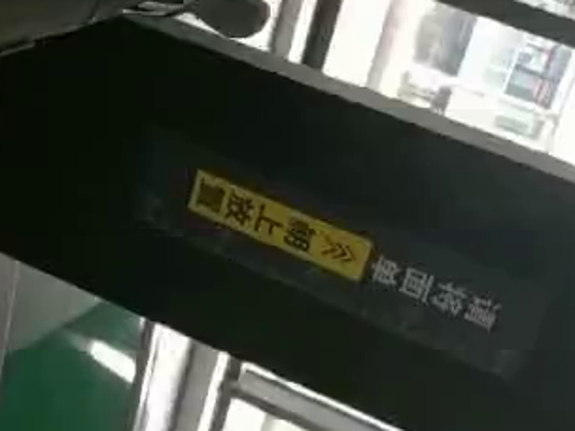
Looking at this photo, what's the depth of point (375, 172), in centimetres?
38.3 cm or so.
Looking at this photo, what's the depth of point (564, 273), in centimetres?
35.2 cm or so.
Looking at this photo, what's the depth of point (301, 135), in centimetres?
39.5 cm or so.
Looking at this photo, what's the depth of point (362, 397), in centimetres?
40.9 cm or so.
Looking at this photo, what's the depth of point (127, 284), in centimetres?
45.6 cm or so.
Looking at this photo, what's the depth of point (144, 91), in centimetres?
42.7 cm or so.
